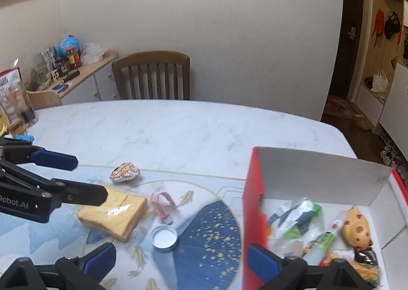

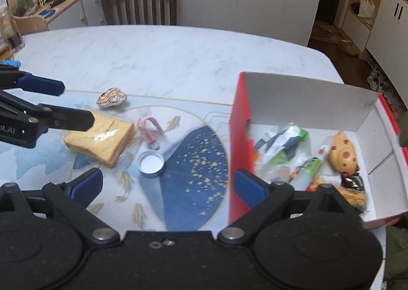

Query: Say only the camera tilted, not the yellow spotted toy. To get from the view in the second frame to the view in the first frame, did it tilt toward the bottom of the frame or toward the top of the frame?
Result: toward the top of the frame
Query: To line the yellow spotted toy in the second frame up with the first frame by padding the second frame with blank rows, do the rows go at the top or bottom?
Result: top
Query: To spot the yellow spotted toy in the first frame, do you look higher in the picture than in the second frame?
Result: no
